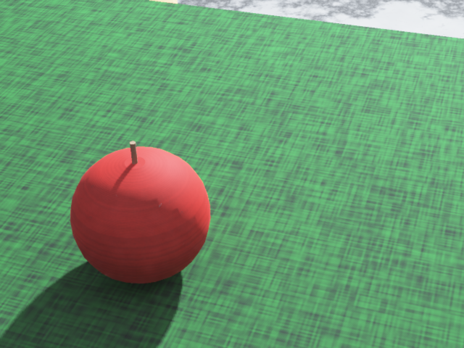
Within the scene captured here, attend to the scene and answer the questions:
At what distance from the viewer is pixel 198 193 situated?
0.352 meters

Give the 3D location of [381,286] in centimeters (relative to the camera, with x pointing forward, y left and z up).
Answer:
(36.5, -6.7, -5.0)

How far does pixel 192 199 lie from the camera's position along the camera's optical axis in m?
0.347

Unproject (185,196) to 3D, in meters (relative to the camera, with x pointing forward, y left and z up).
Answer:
(0.344, 0.020, -0.009)

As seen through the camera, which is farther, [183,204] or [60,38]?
[60,38]

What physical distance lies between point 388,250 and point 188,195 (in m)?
0.103

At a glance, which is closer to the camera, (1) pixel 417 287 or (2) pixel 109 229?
(2) pixel 109 229

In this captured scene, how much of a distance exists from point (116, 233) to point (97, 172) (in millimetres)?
30

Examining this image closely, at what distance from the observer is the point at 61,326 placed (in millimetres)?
350

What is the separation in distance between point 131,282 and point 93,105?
172mm

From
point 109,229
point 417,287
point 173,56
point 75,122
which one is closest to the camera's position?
point 109,229

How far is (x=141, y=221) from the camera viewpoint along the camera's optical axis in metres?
0.334

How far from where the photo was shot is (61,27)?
585 millimetres

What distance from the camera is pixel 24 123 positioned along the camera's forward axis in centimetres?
48.2

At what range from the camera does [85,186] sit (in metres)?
0.347

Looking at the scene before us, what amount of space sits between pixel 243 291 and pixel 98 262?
0.215 ft

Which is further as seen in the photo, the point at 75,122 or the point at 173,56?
the point at 173,56

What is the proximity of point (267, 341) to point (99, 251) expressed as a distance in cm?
7.9

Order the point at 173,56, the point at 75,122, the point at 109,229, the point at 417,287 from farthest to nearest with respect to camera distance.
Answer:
the point at 173,56, the point at 75,122, the point at 417,287, the point at 109,229

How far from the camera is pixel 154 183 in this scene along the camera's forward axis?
340 mm

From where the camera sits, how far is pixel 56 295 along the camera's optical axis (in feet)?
1.198

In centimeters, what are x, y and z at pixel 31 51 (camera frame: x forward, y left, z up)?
(55.6, 13.6, 8.3)
